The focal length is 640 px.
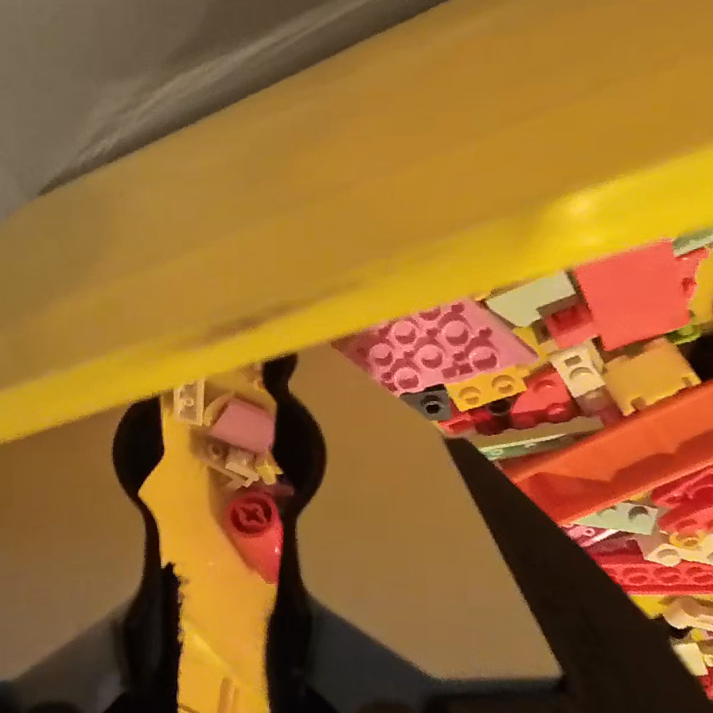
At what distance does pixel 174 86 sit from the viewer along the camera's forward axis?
127 millimetres

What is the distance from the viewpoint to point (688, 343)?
165 millimetres

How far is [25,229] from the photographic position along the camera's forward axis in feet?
0.357

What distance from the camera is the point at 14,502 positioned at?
0.246ft

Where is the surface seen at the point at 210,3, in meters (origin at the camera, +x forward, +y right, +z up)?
(0.119, -0.029, 0.065)

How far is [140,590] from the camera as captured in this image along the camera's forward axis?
2.66 inches

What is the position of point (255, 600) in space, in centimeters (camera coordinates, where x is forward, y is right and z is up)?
(20.2, -3.6, -8.0)

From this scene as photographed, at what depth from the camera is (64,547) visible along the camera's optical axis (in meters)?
0.071

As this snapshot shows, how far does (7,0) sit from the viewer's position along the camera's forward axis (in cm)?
11.5

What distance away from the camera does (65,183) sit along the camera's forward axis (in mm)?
138

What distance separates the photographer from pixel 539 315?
15.2 cm
